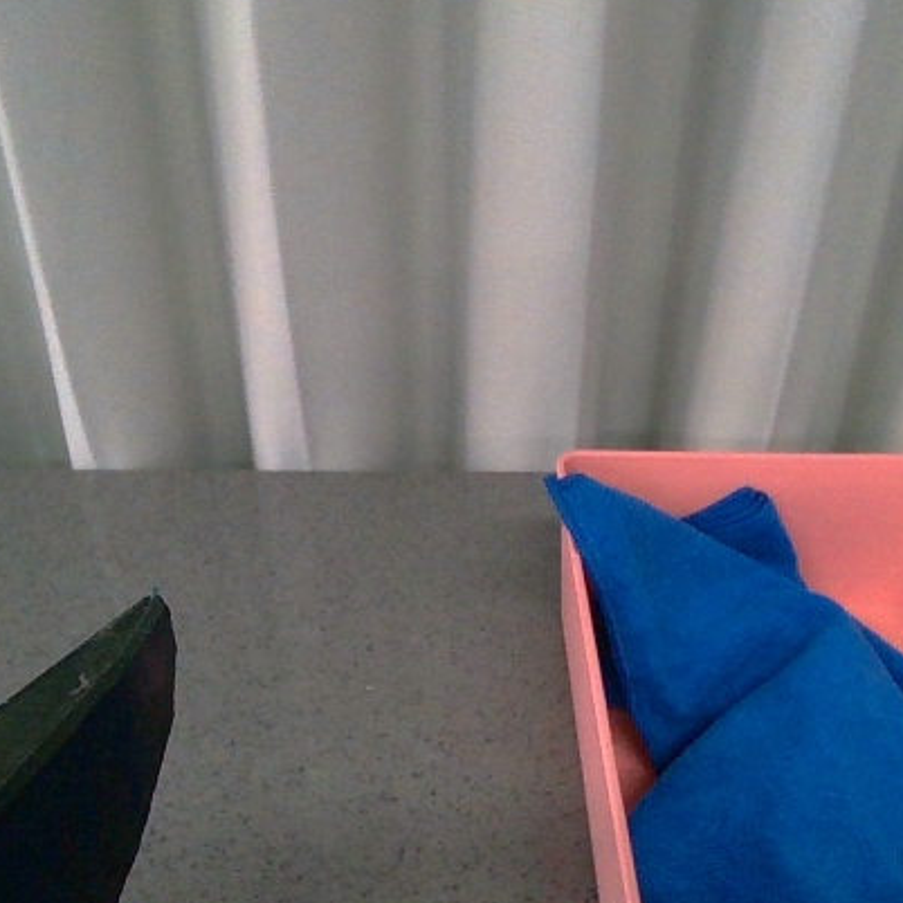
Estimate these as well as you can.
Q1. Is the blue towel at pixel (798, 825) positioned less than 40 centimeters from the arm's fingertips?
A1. Yes.

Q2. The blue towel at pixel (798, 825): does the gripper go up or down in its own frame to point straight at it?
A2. Down.

